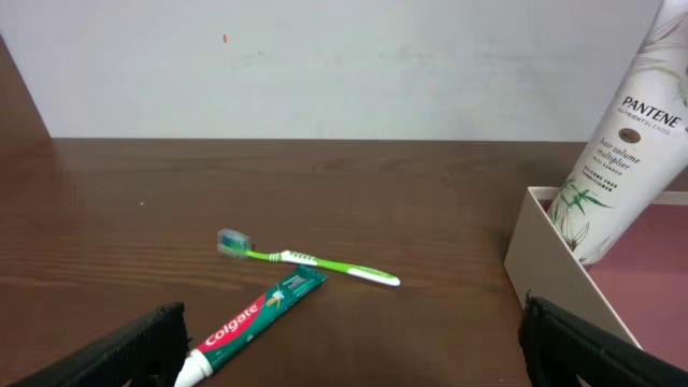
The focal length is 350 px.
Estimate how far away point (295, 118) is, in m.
0.605
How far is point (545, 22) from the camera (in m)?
0.507
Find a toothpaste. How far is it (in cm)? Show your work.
Location: (218, 348)
Opposite edges: (238, 315), (254, 335)
Apparent size = sqrt((254 - 238)**2 + (335 - 315)**2) = 26 px
Physical size ~ 2.0 cm
Distance = focal length * physical size / apparent size = 350 * 2.0 / 26 = 26.9 cm
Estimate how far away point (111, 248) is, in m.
0.375
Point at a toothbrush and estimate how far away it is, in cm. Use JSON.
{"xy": [232, 241], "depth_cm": 35.7}
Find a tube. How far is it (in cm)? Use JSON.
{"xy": [634, 157], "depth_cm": 21.3}
